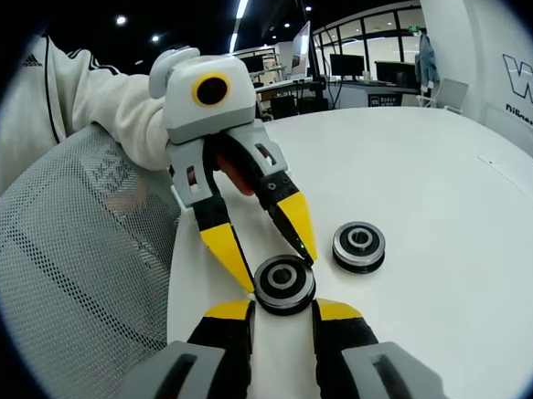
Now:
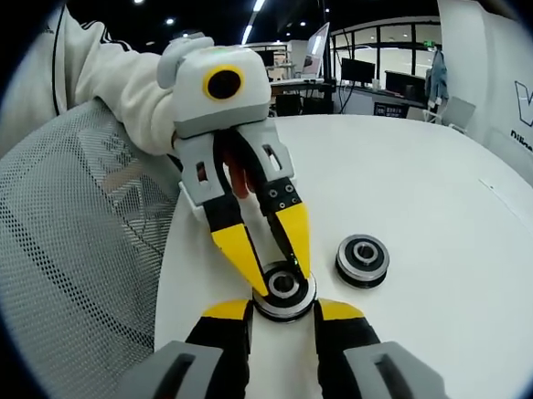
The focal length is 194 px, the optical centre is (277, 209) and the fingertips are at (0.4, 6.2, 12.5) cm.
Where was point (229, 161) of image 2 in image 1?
[222, 163]
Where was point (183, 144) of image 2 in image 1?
[175, 150]
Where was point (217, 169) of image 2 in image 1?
[205, 172]
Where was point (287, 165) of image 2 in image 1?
[280, 160]
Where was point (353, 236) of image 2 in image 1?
[347, 224]
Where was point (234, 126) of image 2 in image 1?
[224, 130]
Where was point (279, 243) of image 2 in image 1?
[282, 231]
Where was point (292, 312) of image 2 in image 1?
[292, 302]
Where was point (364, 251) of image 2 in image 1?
[358, 237]
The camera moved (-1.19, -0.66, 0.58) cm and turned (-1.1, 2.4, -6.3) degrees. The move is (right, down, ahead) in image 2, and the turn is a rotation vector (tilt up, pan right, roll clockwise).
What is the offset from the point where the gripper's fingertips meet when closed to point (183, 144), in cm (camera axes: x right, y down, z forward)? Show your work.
Same point in image 1: (175, 150)
Lens distortion: too large to triangulate
Estimated depth: about 13.2 cm
Right of the camera: about -7.4 cm
Down from the camera: about -5.1 cm
Offset = (right, down, depth) - fingertips = (-7.4, -5.1, 13.2) - (0.4, 6.2, 12.5) = (-7.8, -11.3, 0.7) cm
Would the fingertips close on that exact spot? no
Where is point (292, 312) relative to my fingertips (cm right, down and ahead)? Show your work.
Same point in image 1: (292, 302)
Lens distortion: too large to triangulate
Estimated depth: about 10.5 cm
Right of the camera: about 0.9 cm
Down from the camera: about 6.2 cm
Offset = (right, down, depth) - fingertips = (0.9, 6.2, 10.5) - (0.4, 6.2, 12.5) = (0.5, 0.0, -2.0) cm
Would the fingertips close on that exact spot? yes
